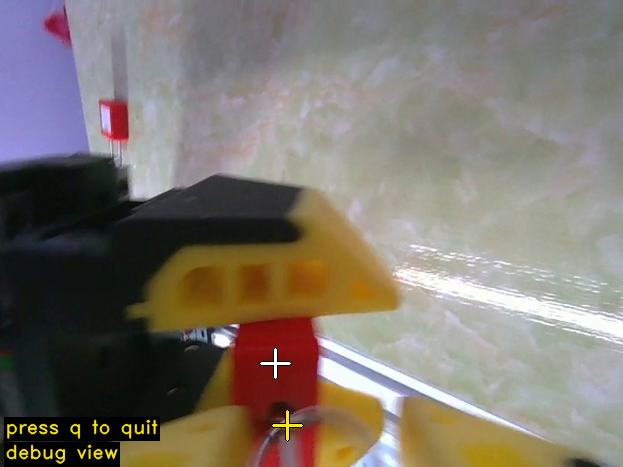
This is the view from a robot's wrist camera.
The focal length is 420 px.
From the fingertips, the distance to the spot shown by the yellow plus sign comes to 1 centimeter.
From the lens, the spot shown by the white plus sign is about 9 centimeters away.
